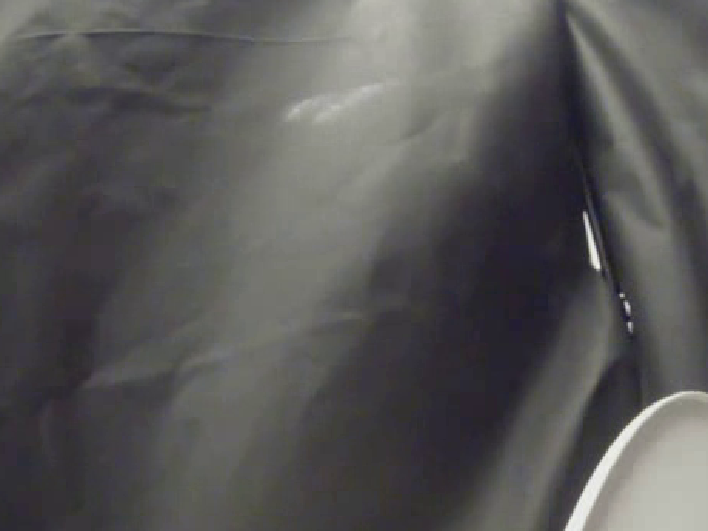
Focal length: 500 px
Q1. Camera-to-point at (x=399, y=320) range in inches?
A1. The scene depth at the point at (x=399, y=320) is 17.2 inches.

Q2. For the wall cloth at (x=146, y=285) and the point at (x=511, y=57), whose distance to the camera is larger?
A2. Comparing the point at (x=511, y=57) and the wall cloth at (x=146, y=285), the more distant object is the point at (x=511, y=57).

Q3. From where the camera sits, does the point at (x=336, y=120) lie nearer than the point at (x=325, y=404)?
A3. nope

Q4. Which is farther out, the point at (x=257, y=524) or the point at (x=499, y=462)?
A4. Of the point at (x=257, y=524) and the point at (x=499, y=462), the one farther from the camera is the point at (x=499, y=462).

Q5. Next, the distance between the point at (x=325, y=404) and the point at (x=511, y=57). Use inches.
A5. The vector from the point at (x=325, y=404) to the point at (x=511, y=57) has a length of 21.3 inches.

Q6. Tell me the distance from the camera to the point at (x=126, y=414). Use inches.
A6. The camera is separated from the point at (x=126, y=414) by 14.3 inches.

Q7. Measure how far the point at (x=257, y=524) and the point at (x=499, y=462) are from each other. Use inches.
A7. The segment joining the point at (x=257, y=524) and the point at (x=499, y=462) has a length of 9.1 inches.

Q8. distance the point at (x=336, y=120) and the wall cloth at (x=146, y=285)
Use inches.
A8. From the point at (x=336, y=120) to the wall cloth at (x=146, y=285) it is 11.1 inches.

